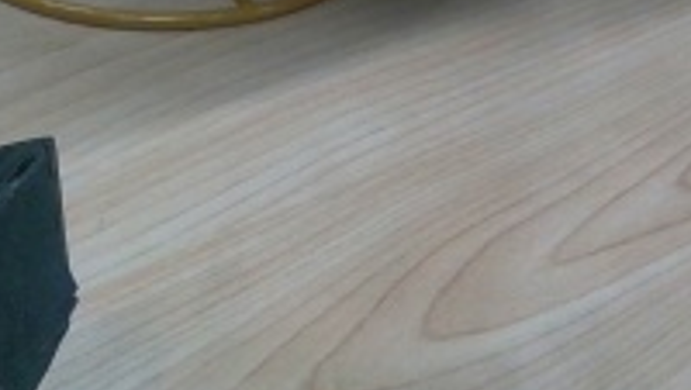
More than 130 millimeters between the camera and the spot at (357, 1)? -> Yes
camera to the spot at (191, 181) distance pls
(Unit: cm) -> Its depth is about 18.3 centimeters.
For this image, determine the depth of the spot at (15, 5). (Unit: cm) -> That's 22.7 centimeters.
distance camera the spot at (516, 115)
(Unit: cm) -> Looks like 21.4 centimeters.
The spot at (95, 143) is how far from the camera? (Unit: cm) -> Its depth is about 18.8 centimeters.
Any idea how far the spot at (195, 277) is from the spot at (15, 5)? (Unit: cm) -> roughly 12.3 centimeters
